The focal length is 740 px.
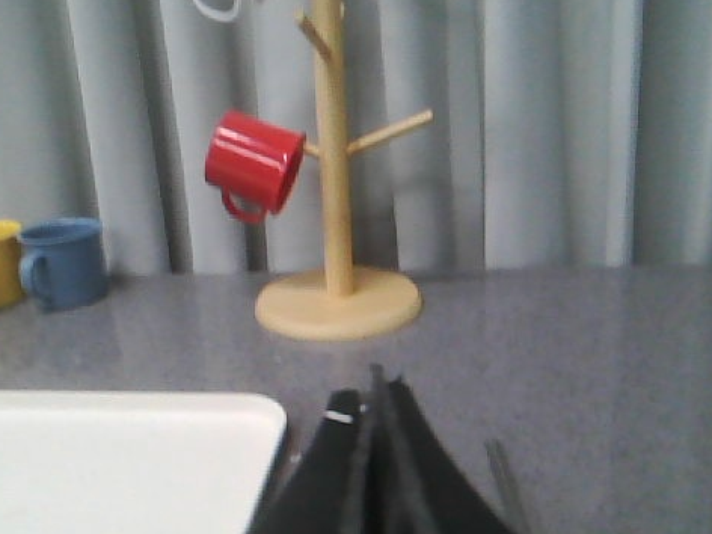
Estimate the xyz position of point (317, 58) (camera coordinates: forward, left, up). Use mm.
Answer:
(589, 31, 167)

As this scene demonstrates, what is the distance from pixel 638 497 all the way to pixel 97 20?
0.606m

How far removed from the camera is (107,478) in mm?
437

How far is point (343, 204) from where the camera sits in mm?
641

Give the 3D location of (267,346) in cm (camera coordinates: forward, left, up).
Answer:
(60.1, 7.1, -6.4)

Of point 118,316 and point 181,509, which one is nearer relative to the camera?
point 181,509

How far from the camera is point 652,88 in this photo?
27.07 inches

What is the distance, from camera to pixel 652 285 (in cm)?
68.9

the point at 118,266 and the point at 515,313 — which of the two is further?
the point at 118,266

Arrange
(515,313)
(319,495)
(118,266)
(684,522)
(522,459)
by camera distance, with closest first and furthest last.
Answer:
(319,495)
(684,522)
(522,459)
(515,313)
(118,266)

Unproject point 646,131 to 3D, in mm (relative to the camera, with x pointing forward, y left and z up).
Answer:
(702, -275, 128)

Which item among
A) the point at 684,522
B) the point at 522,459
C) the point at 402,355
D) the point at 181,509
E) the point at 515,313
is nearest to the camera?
the point at 684,522

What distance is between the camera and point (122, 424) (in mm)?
492

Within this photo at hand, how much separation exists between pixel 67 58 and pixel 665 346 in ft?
2.007

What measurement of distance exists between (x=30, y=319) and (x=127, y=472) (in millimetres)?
298

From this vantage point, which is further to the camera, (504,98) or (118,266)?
(118,266)

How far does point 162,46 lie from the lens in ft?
2.361

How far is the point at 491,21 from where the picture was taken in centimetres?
66.1

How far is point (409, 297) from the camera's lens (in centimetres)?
65.5

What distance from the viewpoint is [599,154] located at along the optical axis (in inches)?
27.81

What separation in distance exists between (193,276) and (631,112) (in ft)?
1.492

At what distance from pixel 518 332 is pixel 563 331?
36 millimetres

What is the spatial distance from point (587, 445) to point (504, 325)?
0.181 m
